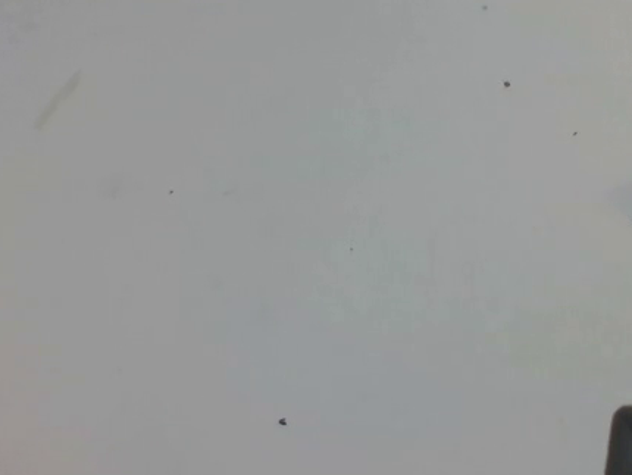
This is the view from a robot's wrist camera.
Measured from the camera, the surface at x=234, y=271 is 35.9cm away.
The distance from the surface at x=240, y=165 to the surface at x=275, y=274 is 7.5cm.
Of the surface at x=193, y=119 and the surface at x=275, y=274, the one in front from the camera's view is the surface at x=275, y=274.
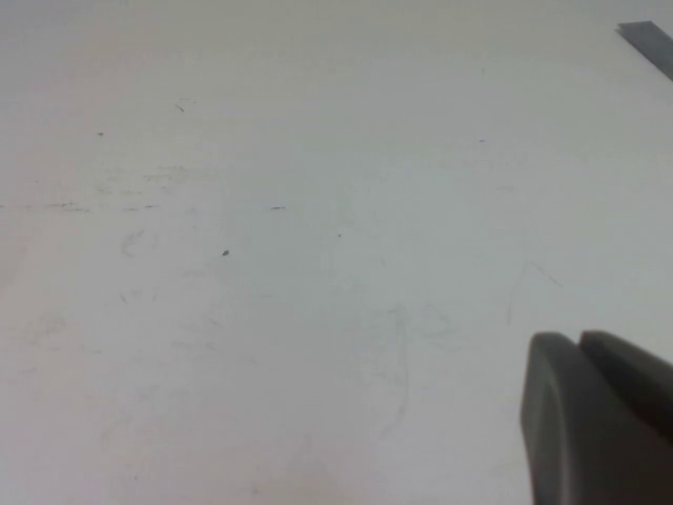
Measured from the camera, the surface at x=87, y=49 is 58.2cm away.
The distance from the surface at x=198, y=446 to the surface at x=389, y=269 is 14.2cm.
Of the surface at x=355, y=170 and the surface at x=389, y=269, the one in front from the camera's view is the surface at x=389, y=269.
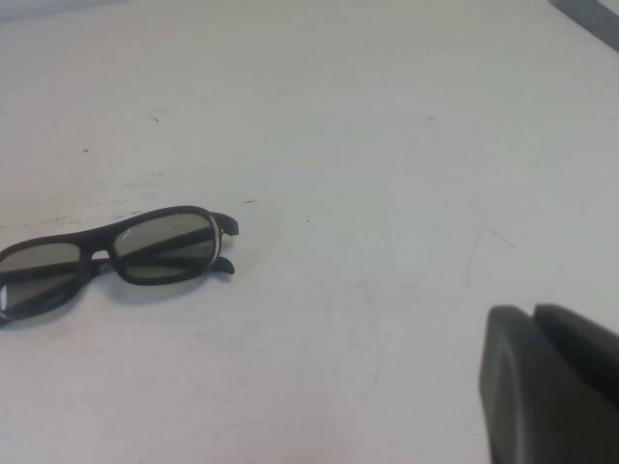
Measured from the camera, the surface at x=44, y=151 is 48.0cm away.
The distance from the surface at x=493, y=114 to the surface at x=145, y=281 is 28.2cm.
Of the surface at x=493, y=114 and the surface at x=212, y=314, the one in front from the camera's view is the surface at x=212, y=314.
